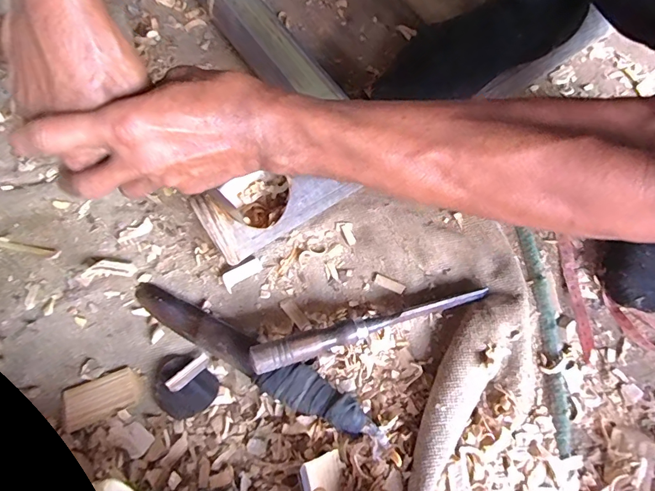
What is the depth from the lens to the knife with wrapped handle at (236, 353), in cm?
39.1
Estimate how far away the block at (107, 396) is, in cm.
39.0
